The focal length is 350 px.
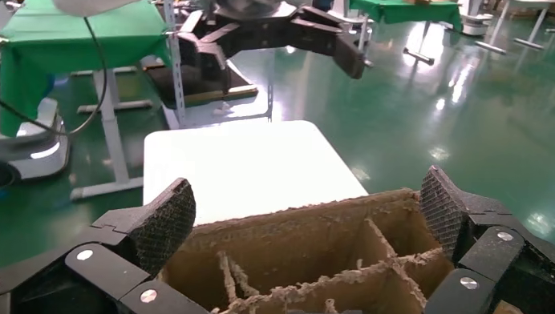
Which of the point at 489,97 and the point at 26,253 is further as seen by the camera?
the point at 489,97

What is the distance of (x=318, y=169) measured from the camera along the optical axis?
1.06m

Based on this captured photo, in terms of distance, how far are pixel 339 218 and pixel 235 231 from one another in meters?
0.16

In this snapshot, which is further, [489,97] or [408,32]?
[408,32]

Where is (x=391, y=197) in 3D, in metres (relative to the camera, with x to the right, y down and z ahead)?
(0.175, 0.062, 0.533)

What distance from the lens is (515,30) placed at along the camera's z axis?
18.954 ft

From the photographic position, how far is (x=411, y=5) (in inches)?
136.09

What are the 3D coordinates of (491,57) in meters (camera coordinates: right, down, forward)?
(2.714, -1.268, 4.374)

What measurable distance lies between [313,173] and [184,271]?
0.61m

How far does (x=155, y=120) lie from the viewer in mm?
2444

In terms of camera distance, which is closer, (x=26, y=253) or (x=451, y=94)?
(x=26, y=253)

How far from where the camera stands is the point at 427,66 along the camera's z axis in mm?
3934

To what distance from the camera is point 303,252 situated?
536 mm

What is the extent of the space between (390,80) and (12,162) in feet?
10.30

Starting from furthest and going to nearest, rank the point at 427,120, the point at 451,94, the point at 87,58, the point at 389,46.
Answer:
1. the point at 389,46
2. the point at 451,94
3. the point at 427,120
4. the point at 87,58

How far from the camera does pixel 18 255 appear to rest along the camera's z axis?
1.47 metres

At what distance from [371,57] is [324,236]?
396.3 centimetres

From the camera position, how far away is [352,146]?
7.998 feet

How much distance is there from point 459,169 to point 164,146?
1955 mm

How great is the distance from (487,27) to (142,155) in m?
5.83

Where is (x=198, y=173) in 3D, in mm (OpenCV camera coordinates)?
(-224, 47, 997)

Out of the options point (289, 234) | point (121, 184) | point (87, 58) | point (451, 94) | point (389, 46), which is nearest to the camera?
point (289, 234)

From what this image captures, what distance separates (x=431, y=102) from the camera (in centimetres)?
314.4
